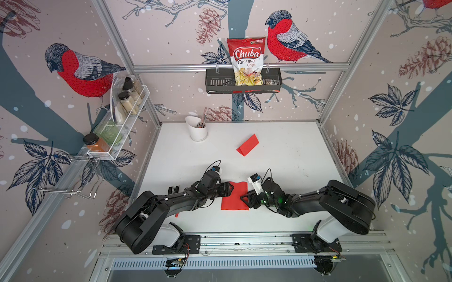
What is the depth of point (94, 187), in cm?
63.6
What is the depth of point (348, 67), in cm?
94.2
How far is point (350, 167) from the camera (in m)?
0.993
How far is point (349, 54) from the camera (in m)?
0.923
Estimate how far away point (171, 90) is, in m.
1.090
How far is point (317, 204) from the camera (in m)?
0.529
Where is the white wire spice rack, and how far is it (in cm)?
(128, 95), 77.1 cm
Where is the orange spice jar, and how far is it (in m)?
(95, 143), 0.605 m
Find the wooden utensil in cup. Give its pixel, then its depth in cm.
(202, 124), 111.1 cm
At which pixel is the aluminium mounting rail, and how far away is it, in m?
(217, 252), 0.742 m
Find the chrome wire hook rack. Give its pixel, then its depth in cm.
(73, 174), 57.8 cm
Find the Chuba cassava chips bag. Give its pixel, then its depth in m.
(247, 54), 0.815 m
